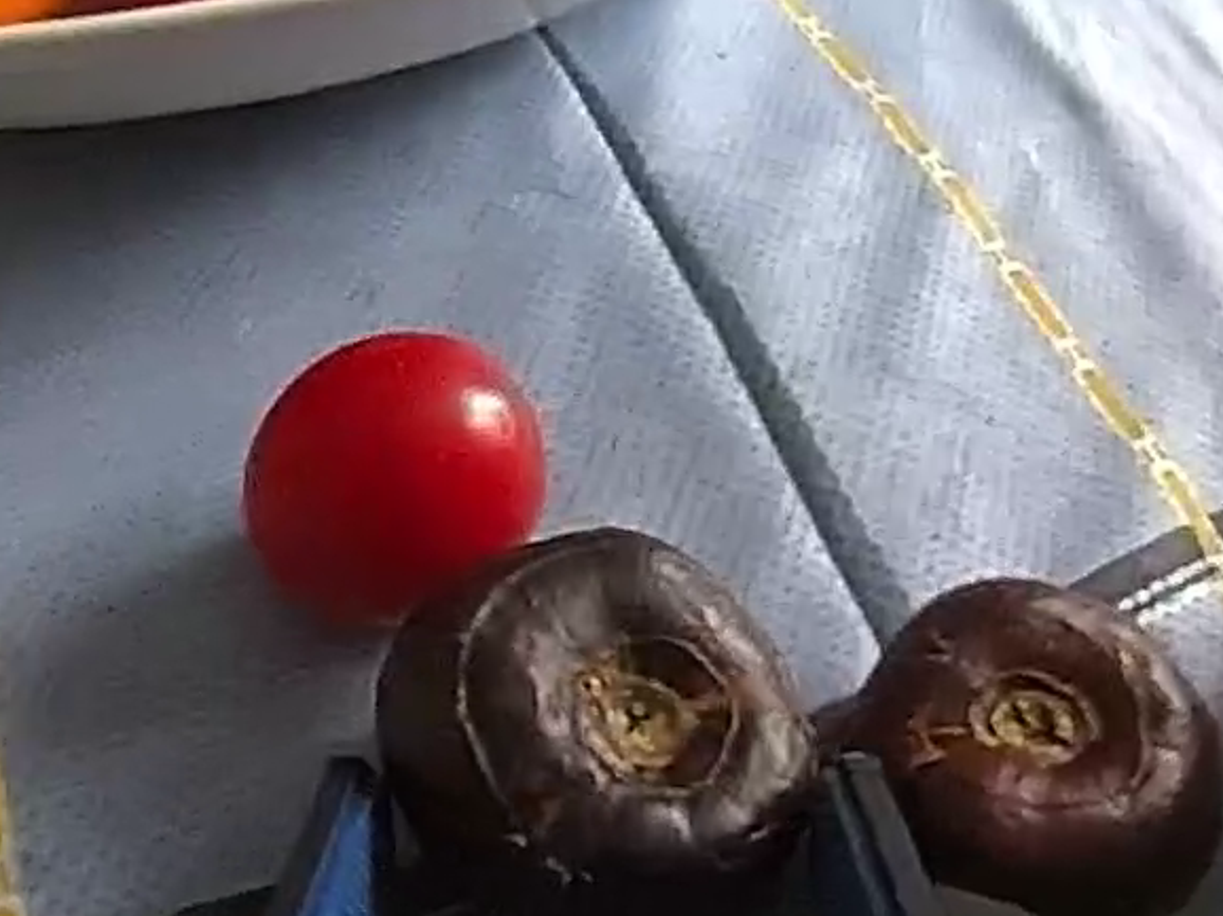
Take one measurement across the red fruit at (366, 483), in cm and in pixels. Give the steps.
Physical size ≈ 3.3 cm
Opposite edges: (257, 553), (518, 388)
Size in pixels = √((518 − 257)² + (553 − 388)²) = 309 px
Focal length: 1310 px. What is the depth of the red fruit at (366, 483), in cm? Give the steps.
Distance from the camera = focal length × physical size ÷ size in pixels = 1310 × 3.3 ÷ 309 = 14.0 cm
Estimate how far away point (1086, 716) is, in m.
0.126
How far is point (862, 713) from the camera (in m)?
0.134
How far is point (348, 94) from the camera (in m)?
0.205
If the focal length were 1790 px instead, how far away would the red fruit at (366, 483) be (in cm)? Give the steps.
Distance from the camera = focal length × physical size ÷ size in pixels = 1790 × 3.3 ÷ 309 = 19.1 cm
